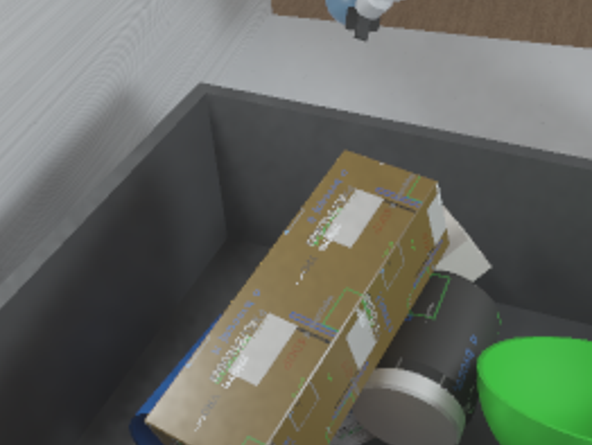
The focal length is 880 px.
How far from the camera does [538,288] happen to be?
0.76 metres

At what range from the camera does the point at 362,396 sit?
0.57 m

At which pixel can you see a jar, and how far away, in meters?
(430, 367), 0.553 meters

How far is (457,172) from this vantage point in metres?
0.71

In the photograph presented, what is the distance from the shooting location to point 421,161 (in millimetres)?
721

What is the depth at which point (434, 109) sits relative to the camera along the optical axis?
3.382 ft

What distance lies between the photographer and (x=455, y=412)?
0.55m

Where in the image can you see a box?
(303,335)

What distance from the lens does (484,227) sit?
2.418ft
